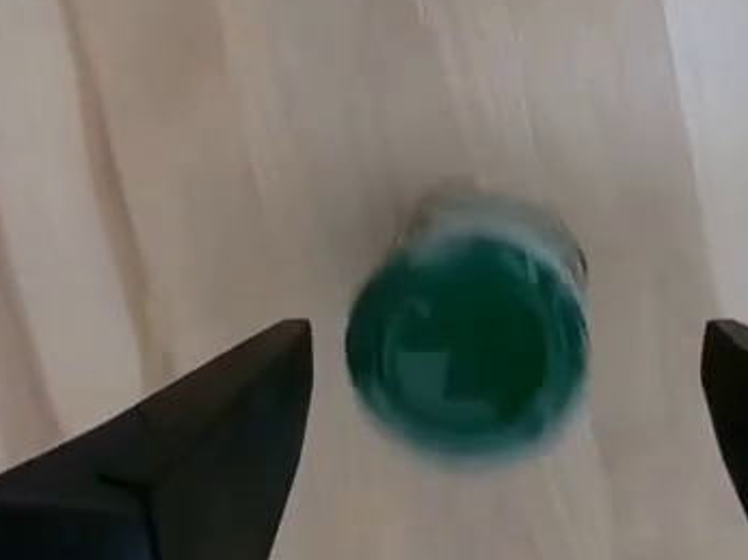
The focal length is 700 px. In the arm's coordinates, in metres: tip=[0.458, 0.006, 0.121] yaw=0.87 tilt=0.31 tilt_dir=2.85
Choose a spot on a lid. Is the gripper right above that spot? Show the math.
Lid: at (465, 347)
Going straight down, the gripper lands at: (509, 323)
Offset right in the picture ≈ -0.008 m
Offset up in the picture ≈ -0.004 m
Picture right, in the arm's axes = (cos(yaw), sin(yaw)) = (cos(0.87), sin(0.87)) = (0.645, 0.764)
Picture up, in the arm's axes = (-sin(yaw), cos(yaw)) = (-0.764, 0.645)
Move = offset right × picture right + offset up × picture up = -0.008 × (0.645, 0.764) + (-0.004) × (-0.764, 0.645) = (-0.002, -0.009) m
Goal = tip + move = (0.458, 0.006) + (-0.002, -0.009) = (0.456, -0.003) m
Distance to move = √((-0.002)² + (-0.009)²) = 0.009 m
Lined up (within 0.02 m)? 0.009 < 0.02, so yes
